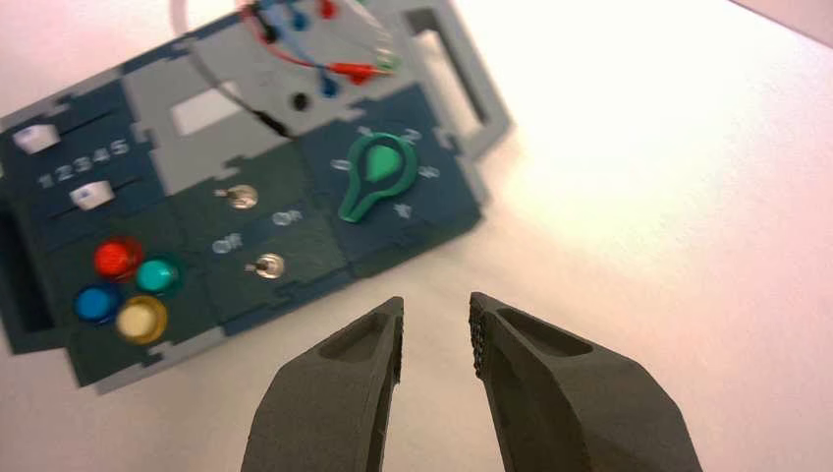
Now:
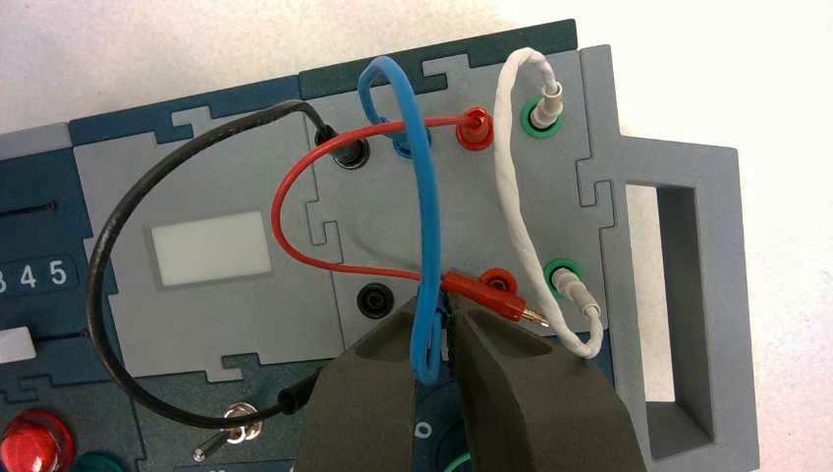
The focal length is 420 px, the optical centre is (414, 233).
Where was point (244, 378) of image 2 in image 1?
[240, 171]
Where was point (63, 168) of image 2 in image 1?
[116, 90]
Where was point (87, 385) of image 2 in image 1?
[144, 210]
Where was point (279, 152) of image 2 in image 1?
[234, 47]
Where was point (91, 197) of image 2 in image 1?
[134, 100]
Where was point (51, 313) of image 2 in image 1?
[118, 171]
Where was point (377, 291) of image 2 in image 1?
[300, 96]
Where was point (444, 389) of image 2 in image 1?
[347, 138]
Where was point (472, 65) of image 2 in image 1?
out of view
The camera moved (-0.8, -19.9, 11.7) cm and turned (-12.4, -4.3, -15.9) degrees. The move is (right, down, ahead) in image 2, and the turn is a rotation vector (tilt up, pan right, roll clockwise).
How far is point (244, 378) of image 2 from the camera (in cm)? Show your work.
In image 1: (240, 171)
Lens distortion: small
Corrected for the turn = (240, 171) rotated by (12.4, 4.3, 15.9) degrees = (302, 33)
Parallax in y = 33 - 378 = -345 px
Pixels from centre = 33 - 233 = -200 px
Depth = (focal length * move down - pixels from centre * move ahead) / parallax = (420 * (-19.9) - (-200) * 11.7) / (-345) = (-8358 - (-2340)) / (-345) = -6018 / (-345) = 17.4 cm
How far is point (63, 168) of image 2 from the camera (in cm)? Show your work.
In image 1: (116, 90)
Lens distortion: small
Corrected for the turn = (116, 90) rotated by (12.4, 4.3, 15.9) degrees = (194, -92)
Parallax in y = -92 - 168 = -260 px
Pixels from centre = -92 - 233 = -325 px
Depth = (focal length * move down - pixels from centre * move ahead) / parallax = (420 * (-19.9) - (-325) * 11.7) / (-260) = (-8358 - (-3802.5)) / (-260) = -4555.5 / (-260) = 17.5 cm
